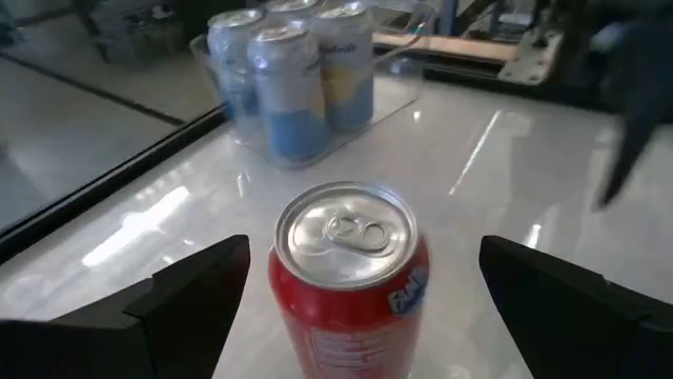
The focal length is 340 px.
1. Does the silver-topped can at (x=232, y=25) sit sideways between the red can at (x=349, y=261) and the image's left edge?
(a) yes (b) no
a
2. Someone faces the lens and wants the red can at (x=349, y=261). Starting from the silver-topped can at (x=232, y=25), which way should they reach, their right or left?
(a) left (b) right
a
